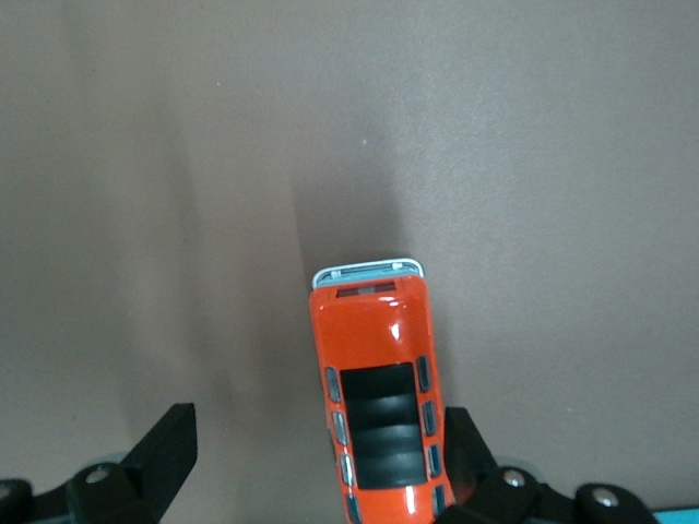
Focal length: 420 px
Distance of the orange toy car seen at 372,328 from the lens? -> 151 mm.
